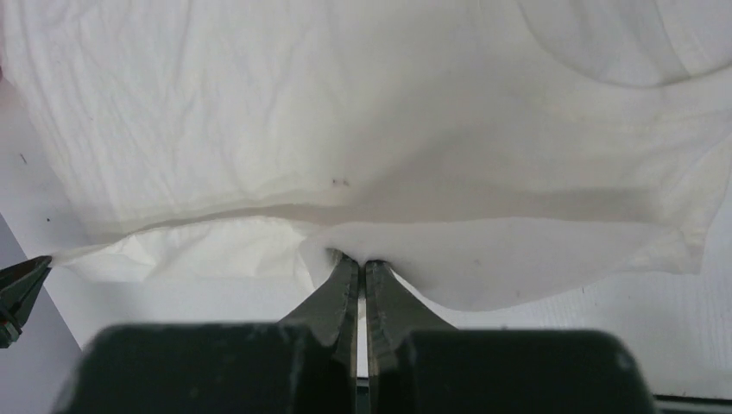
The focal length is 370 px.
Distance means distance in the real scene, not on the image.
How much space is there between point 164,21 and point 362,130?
21.2 centimetres

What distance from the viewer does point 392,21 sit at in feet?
0.828

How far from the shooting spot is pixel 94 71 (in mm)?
390

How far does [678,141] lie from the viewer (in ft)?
0.692

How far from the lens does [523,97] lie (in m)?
0.236

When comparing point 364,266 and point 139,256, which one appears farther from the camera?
point 139,256

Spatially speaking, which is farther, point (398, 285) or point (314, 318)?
point (398, 285)

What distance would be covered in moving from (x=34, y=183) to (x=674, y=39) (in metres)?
0.716

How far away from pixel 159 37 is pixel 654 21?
37.7 centimetres

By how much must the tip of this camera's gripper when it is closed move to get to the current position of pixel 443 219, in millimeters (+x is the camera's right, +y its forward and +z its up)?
(60, 138, 11)

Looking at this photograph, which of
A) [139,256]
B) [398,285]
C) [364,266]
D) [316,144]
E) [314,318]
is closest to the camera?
[314,318]

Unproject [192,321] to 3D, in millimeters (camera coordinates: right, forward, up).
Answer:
(-222, 471, -141)

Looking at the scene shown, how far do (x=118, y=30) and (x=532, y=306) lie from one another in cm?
44.6

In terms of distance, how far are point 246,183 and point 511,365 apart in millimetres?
352

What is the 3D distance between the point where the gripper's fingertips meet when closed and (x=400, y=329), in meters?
0.078

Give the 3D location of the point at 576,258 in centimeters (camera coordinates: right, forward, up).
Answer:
(14.0, 24.7, -3.2)

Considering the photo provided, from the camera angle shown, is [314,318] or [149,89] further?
[149,89]

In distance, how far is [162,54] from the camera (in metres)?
0.344

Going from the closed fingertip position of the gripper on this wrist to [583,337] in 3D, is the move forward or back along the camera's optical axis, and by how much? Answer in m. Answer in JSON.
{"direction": "back", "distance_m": 0.117}

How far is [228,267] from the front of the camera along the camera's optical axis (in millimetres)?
401

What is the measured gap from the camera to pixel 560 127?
0.233m

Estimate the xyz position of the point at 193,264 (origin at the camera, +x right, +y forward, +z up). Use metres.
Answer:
(-0.195, 0.418, -0.061)

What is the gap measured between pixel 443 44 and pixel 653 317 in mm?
230

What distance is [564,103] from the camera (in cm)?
22.8

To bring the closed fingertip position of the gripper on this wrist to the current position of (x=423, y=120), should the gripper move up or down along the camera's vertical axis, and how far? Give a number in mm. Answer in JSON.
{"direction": "up", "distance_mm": 82}

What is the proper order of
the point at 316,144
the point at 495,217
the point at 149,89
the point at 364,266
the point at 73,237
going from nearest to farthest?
the point at 364,266 → the point at 495,217 → the point at 316,144 → the point at 149,89 → the point at 73,237

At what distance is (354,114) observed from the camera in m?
0.287
